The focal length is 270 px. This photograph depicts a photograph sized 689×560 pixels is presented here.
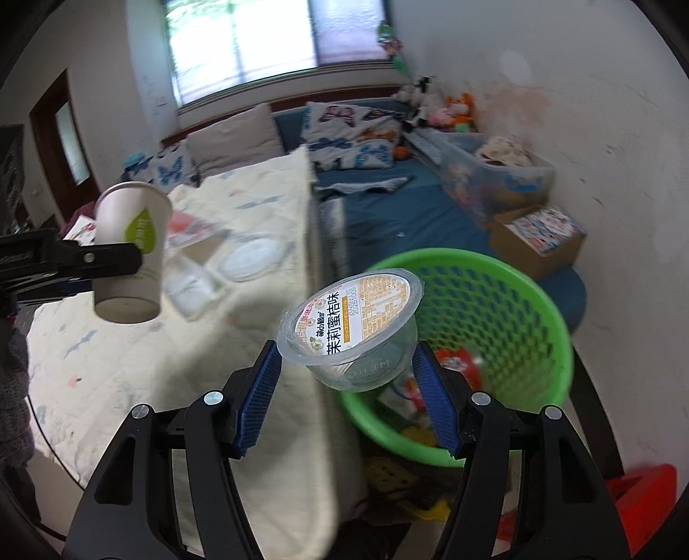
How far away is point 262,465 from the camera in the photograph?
14.7 centimetres

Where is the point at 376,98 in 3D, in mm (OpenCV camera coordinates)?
(198, -1202, 1480)

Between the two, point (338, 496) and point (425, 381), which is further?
point (338, 496)

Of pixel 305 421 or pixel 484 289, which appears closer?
pixel 305 421

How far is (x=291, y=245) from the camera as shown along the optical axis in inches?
12.98

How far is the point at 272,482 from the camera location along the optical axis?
137 mm

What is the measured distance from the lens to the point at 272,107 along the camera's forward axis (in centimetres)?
162.3

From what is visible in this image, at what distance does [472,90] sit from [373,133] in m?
0.630

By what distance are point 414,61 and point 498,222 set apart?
1.545 meters

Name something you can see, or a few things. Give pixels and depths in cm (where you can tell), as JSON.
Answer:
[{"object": "round clear lid", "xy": [254, 259]}, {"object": "clear plastic jelly cup", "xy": [353, 328]}, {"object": "cardboard box", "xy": [538, 237], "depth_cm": 63.4}, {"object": "green basket", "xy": [517, 310], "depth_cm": 30.0}, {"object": "plastic bin", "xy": [495, 177], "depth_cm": 67.2}]

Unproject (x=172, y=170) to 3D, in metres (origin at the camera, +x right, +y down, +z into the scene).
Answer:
(-1.155, -0.710, 1.388)

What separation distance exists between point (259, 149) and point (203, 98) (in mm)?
1266

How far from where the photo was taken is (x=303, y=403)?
0.183 m

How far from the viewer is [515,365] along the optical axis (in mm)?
305

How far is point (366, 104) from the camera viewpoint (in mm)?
1415

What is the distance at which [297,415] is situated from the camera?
0.176 metres

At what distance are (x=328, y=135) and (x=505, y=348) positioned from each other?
145.2 cm

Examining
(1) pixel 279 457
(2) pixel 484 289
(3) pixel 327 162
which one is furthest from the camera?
(3) pixel 327 162
